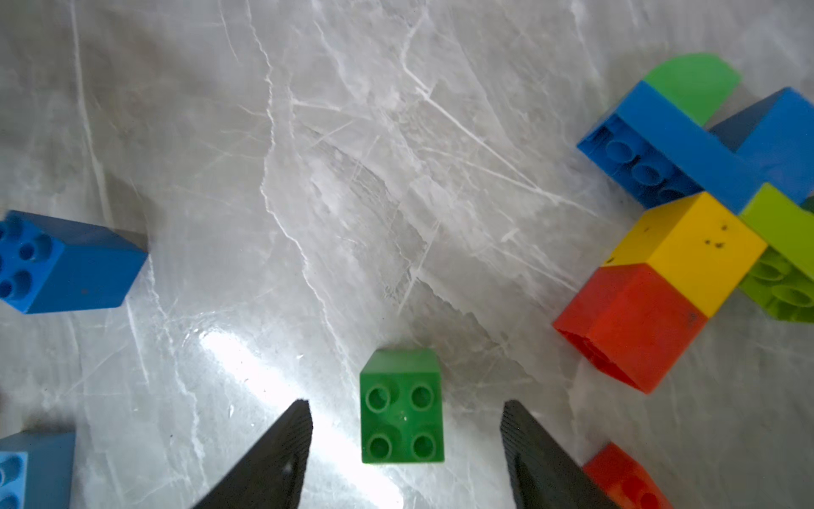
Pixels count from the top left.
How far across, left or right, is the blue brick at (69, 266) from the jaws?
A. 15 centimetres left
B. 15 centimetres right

A

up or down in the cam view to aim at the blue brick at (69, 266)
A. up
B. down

A

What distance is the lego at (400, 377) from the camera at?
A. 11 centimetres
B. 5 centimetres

A

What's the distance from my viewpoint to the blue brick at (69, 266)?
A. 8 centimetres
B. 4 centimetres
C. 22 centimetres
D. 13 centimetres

D

